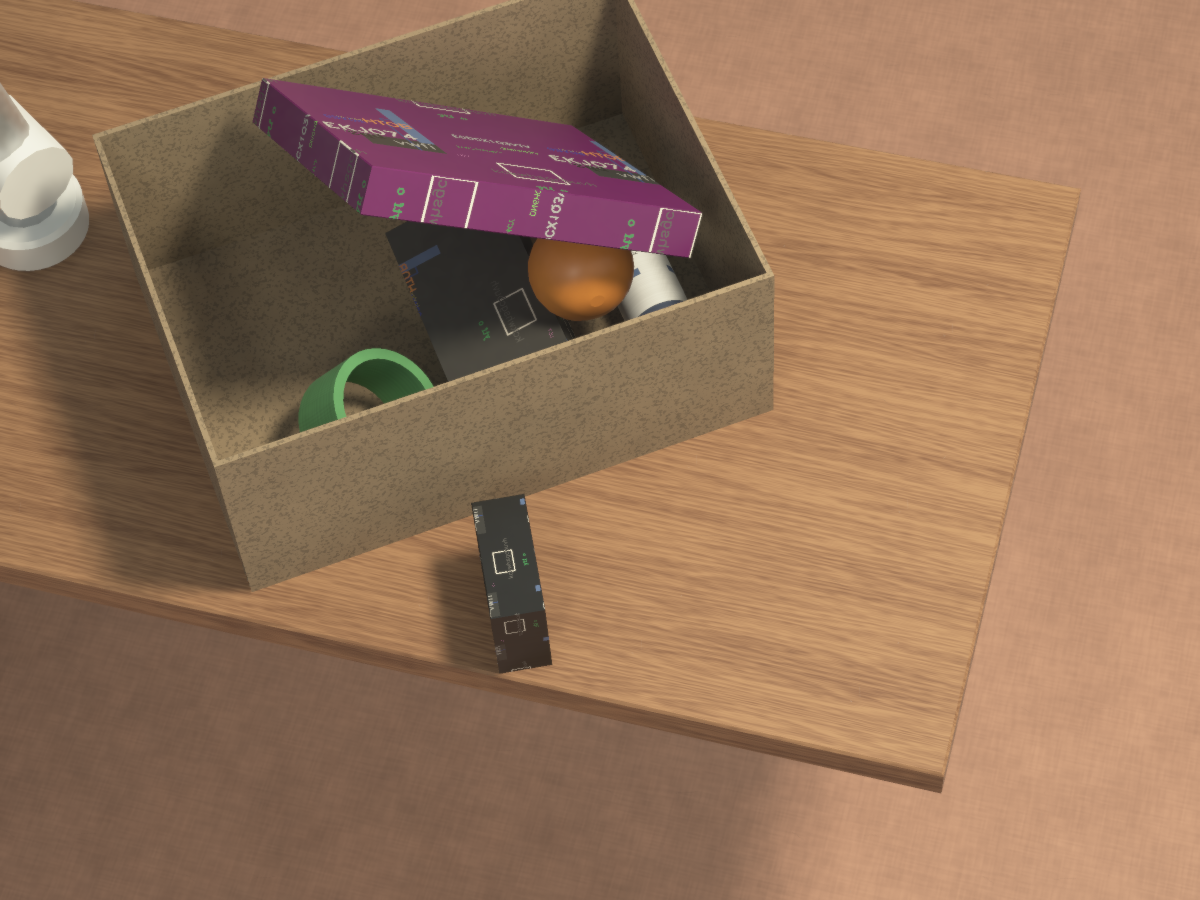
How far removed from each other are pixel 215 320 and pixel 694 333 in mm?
399

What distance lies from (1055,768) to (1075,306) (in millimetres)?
534

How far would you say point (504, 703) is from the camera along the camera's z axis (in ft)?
9.412

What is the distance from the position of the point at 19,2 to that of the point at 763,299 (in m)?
0.734

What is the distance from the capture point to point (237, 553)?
6.928 ft

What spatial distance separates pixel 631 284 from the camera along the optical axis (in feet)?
7.090

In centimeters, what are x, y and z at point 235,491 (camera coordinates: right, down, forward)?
(-24.5, 2.8, 198.3)

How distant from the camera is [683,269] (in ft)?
7.286

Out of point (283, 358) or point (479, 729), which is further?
point (479, 729)

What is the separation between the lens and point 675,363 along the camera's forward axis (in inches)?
80.89

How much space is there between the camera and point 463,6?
333.5 centimetres

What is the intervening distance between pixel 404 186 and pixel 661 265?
30.8cm

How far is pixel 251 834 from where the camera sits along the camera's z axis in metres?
2.808

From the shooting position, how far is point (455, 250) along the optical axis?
214.9 centimetres

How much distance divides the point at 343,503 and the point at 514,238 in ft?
0.792

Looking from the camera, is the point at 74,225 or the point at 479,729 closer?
the point at 74,225

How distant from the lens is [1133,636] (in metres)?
2.876

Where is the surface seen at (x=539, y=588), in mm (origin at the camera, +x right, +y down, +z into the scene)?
(-41, 93, 1992)

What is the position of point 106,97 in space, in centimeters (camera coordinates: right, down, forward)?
(-39.1, -27.9, 233.8)

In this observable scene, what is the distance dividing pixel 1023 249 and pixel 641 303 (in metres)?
0.299

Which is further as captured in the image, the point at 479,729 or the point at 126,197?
the point at 479,729
